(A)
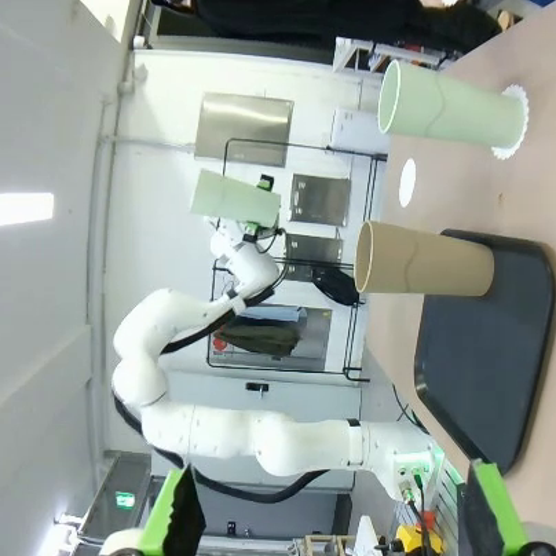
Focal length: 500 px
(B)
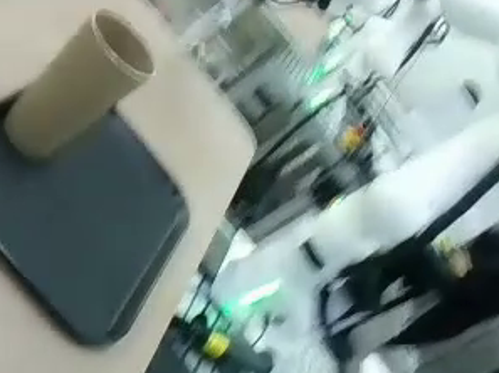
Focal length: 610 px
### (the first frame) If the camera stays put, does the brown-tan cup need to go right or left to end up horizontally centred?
Left

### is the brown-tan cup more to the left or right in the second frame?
Left

